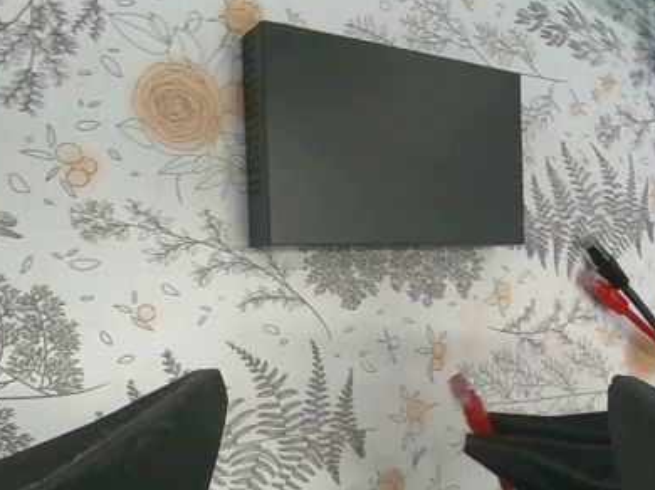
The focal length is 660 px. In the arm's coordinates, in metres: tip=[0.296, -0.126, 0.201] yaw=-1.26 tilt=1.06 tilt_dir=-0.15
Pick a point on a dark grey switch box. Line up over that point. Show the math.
Dark grey switch box: at (383, 145)
Spot straight below the gripper: (164, 356)
Error right in the picture ≈ 0.094 m
Error up in the picture ≈ 0.103 m
Picture right, in the arm's axes = (cos(yaw), sin(yaw)) = (cos(-1.26), sin(-1.26)) = (0.306, -0.952)
Picture up, in the arm's axes = (-sin(yaw), cos(yaw)) = (0.952, 0.306)
Move = error right * picture right + error up * picture up = 0.094 * (0.306, -0.952) + 0.103 * (0.952, 0.306) = (0.127, -0.058) m
Target = tip + move = (0.296, -0.126) + (0.127, -0.058) = (0.423, -0.184) m
Distance to move = sqrt(0.127^2 + (-0.058)^2) = 0.140 m
Already lined up (within 0.02 m)? 0.140 >= 0.02, so no
